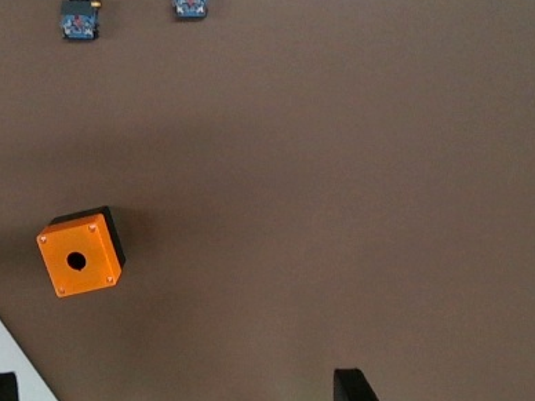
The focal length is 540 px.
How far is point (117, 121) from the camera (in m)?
0.619
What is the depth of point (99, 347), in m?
0.705
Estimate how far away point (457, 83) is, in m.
0.593
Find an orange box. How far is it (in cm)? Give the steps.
Position in the image: (79, 244)
Edge pixels: (45, 264), (119, 240)
Size in pixels = √((119 − 45)² + (264 − 240)²) = 78 px
Real size ≈ 8.7 cm
Depth = focal length × real size ÷ size in pixels = 540 × 8.7 ÷ 78 = 60.2 cm
